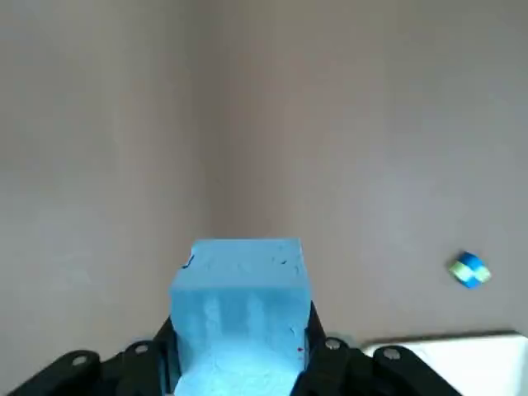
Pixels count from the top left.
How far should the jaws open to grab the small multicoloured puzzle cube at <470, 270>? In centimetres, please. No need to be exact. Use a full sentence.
The breadth of the small multicoloured puzzle cube at <470, 270> is about 5 centimetres.
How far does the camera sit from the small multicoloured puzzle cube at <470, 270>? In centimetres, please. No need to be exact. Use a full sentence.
The z-distance from the camera to the small multicoloured puzzle cube at <470, 270> is 50 centimetres.
